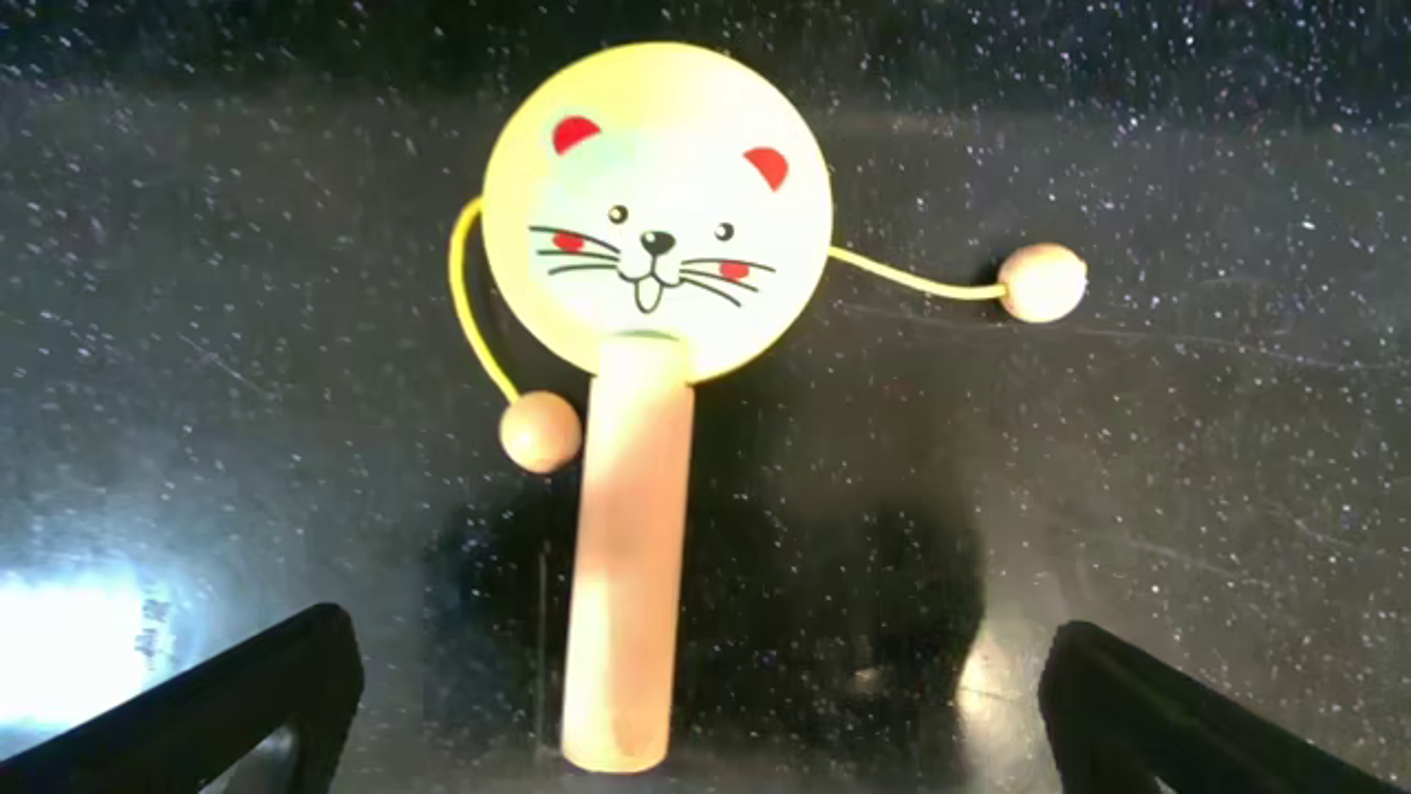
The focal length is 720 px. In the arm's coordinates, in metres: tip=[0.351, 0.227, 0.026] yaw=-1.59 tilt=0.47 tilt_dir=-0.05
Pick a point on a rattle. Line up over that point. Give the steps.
Rattle: at (642, 331)
Where the gripper would land: (702, 600)
Error right in the image ≈ -0.010 m
Error up in the image ≈ 0.040 m
Image right, in the arm's axes = (cos(yaw), sin(yaw)) = (cos(-1.59), sin(-1.59)) = (-0.019, -1.000)
Image up, in the arm's axes = (-sin(yaw), cos(yaw)) = (1.000, -0.019)
Move = error right · image right + error up · image up = -0.010 · (-0.019, -1.000) + 0.040 · (1.000, -0.019) = (0.040, 0.009) m
Target = tip + move = (0.351, 0.227) + (0.040, 0.009) = (0.391, 0.236) m
Distance to move = √(0.040² + 0.009²) = 0.041 m
Already lined up (within 0.02 m)? 0.041 ≥ 0.02, so no
